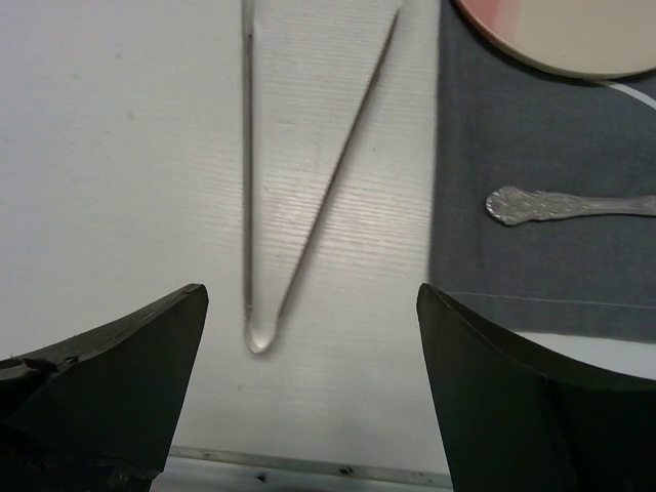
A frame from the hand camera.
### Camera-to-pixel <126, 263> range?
24.9 cm.

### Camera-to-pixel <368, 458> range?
23.6 cm.

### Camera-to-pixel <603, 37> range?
27.4 cm.

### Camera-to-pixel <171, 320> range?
11.9 cm.

